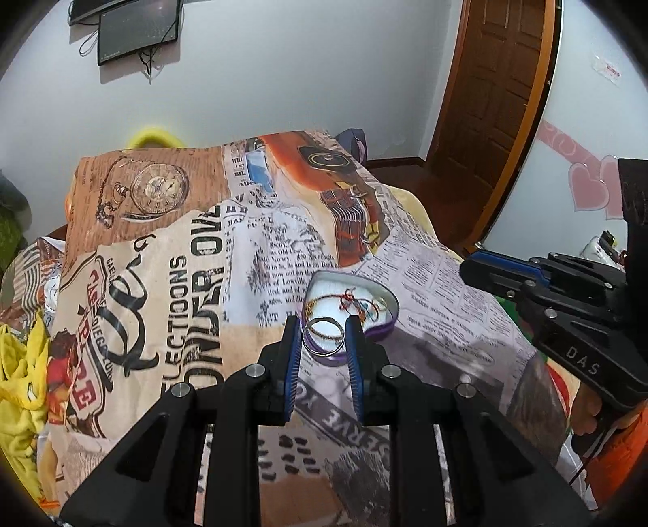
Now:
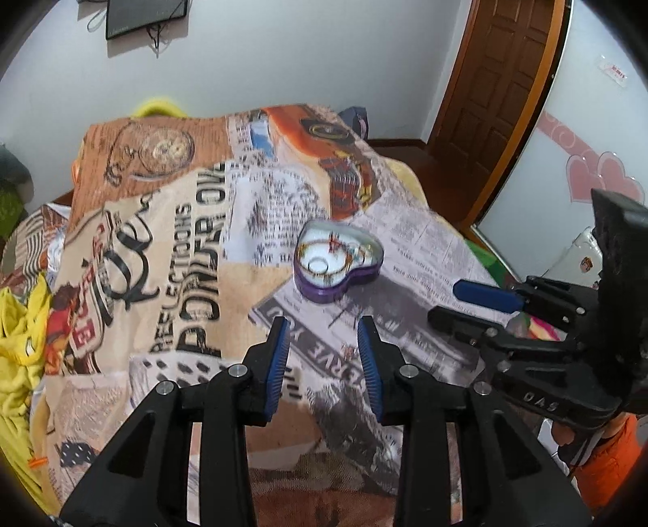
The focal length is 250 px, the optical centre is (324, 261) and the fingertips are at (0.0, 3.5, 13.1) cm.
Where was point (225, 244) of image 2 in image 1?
[225, 305]
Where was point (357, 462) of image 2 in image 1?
[378, 525]
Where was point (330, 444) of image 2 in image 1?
[351, 513]
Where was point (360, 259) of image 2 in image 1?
[373, 315]
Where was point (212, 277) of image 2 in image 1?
[213, 344]
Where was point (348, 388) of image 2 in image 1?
[366, 455]
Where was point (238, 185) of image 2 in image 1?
[236, 232]
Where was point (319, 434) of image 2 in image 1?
[340, 506]
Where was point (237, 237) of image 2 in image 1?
[237, 295]
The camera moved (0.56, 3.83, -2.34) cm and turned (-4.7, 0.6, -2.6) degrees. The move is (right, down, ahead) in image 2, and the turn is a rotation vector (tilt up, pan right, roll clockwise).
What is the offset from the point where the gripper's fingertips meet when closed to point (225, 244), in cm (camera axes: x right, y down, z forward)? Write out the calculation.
Same point in image 1: (225, 305)
Lens distortion: too large to triangulate
Estimated depth ≈ 25.5 cm
Right of the camera ≈ -10.8 cm
Down from the camera ≈ -1.8 cm
From the fingertips = (right, down, depth) - fingertips = (-10.8, -1.8, 25.5) - (0.0, 3.5, 13.1) = (-10.8, -5.3, 12.4) cm
Between the fingers? no
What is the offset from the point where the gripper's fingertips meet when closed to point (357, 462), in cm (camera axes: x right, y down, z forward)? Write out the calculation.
Same point in image 1: (378, 525)
Lens distortion: too large to triangulate
Estimated depth ≈ 13.6 cm
Right of the camera ≈ 2.3 cm
Down from the camera ≈ 14.6 cm
From the fingertips = (right, down, depth) - fingertips = (2.3, 14.6, 13.6) - (0.0, 3.5, 13.1) = (2.3, 11.1, 0.5) cm
Between the fingers? no
